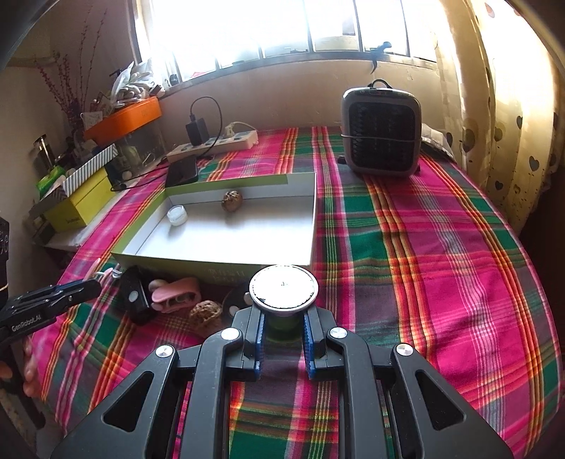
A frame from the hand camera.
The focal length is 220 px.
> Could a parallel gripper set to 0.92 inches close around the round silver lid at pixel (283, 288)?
No
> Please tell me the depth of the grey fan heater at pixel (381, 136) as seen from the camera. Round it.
25 centimeters
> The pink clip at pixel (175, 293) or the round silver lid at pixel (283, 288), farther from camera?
The pink clip
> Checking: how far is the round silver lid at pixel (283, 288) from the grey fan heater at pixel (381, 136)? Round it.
26 centimeters
